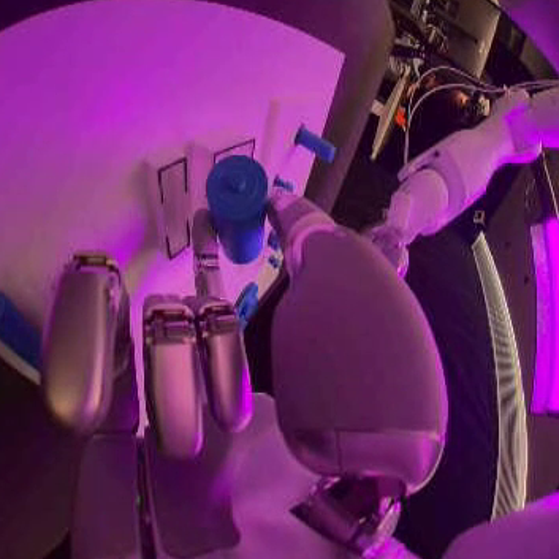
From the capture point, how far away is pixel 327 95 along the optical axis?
0.243 m

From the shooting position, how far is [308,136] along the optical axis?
8.15 inches

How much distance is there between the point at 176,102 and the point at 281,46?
9.9cm

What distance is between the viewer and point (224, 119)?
12.5 centimetres

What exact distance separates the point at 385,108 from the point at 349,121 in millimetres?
1273

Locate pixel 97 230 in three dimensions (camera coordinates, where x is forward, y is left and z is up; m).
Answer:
(0.084, 0.094, 0.020)

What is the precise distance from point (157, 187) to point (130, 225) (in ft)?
0.088

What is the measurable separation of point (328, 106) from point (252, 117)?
0.175 meters

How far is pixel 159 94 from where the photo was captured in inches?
3.12

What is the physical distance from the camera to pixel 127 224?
100 mm

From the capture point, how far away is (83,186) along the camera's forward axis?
6.7 centimetres

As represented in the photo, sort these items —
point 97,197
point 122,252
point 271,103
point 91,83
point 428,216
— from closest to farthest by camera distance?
point 91,83 < point 97,197 < point 122,252 < point 271,103 < point 428,216

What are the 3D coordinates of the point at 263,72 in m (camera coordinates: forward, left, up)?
(0.131, 0.008, 0.124)

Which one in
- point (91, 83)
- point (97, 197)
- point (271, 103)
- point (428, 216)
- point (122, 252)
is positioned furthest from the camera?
point (428, 216)

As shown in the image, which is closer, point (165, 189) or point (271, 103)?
point (165, 189)

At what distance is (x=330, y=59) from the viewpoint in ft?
0.661

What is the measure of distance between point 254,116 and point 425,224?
1.083 ft

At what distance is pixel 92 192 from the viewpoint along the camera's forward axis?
0.073m

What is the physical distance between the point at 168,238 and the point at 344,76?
1.049ft

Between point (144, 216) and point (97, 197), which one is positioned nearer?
point (97, 197)

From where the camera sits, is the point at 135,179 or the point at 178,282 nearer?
the point at 135,179

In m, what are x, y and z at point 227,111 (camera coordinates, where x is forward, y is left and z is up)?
(0.124, 0.033, 0.091)

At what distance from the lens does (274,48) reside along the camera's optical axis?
0.126m
